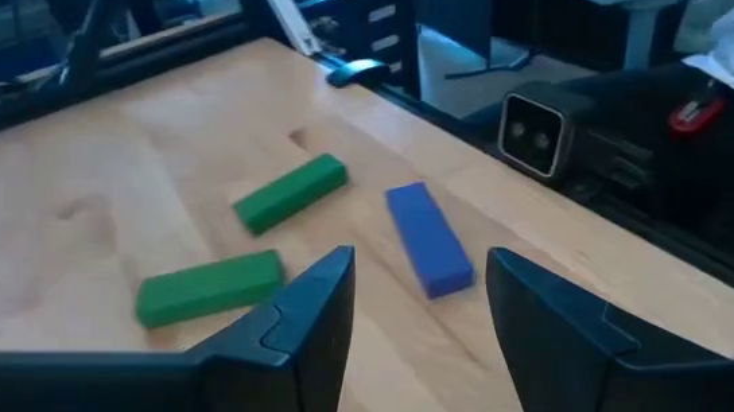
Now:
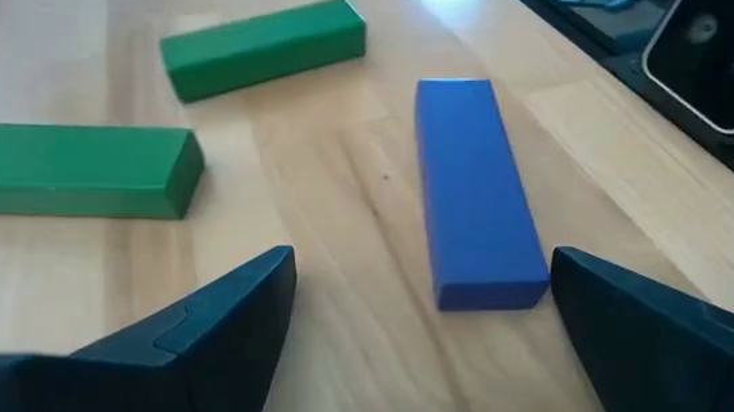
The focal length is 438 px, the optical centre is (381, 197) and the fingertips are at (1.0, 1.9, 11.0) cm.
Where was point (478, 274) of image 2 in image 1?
[441, 274]
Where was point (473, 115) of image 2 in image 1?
[419, 200]
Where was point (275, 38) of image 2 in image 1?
[299, 187]
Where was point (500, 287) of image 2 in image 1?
[453, 277]
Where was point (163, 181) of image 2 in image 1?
[273, 276]
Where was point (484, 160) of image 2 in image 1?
[429, 223]
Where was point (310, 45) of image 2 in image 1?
[318, 185]
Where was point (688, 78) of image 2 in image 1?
[523, 152]
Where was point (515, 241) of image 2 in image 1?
[453, 255]
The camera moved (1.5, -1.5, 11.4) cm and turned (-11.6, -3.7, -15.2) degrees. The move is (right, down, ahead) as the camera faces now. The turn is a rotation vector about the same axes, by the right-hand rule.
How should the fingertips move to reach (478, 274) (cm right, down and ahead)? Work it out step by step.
In image 1: (441, 274)
Lens distortion: small
Corrected for the turn = (441, 274) rotated by (11.6, 3.7, 15.2) degrees = (458, 202)
Parallax in y = 202 - 274 = -72 px
Pixels from centre = 202 - 197 = 5 px
Depth = (focal length · move down - pixels from centre · move ahead) / parallax = (438 · (-1.5) - 5 · 11.4) / (-72) = (-657 - 57) / (-72) = -714 / (-72) = 9.9 cm
Right of the camera = (x - centre x) · depth / focal length = (478 - 381) · 9.9 / 438 = 2.2 cm
Down from the camera = (y - centre y) · depth / focal length = (274 - 197) · 9.9 / 438 = 1.7 cm
Offset = (right, down, depth) - fingertips = (2.2, 1.7, 9.9) - (1.0, 1.9, 11.0) = (1.2, -0.2, -1.1) cm
Between the fingers? yes
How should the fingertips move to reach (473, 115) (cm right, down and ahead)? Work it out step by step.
In image 1: (419, 200)
Lens distortion: small, but the shift is too small to rely on once the turn is undone
Depth ≈ 13.4 cm
Right of the camera = (x - centre x) · depth / focal length = (473 - 381) · 13.4 / 438 = 2.8 cm
Down from the camera = (y - centre y) · depth / focal length = (115 - 197) · 13.4 / 438 = -2.5 cm
Offset = (right, down, depth) - fingertips = (2.8, -2.5, 13.4) - (1.0, 1.9, 11.0) = (1.8, -4.4, 2.4) cm
Between the fingers? no
